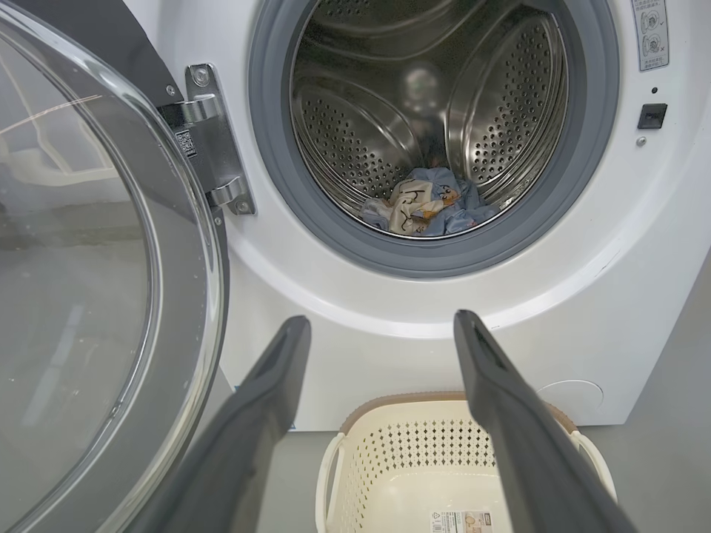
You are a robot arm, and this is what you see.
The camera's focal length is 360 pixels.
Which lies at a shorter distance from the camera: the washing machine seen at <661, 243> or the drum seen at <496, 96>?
washing machine
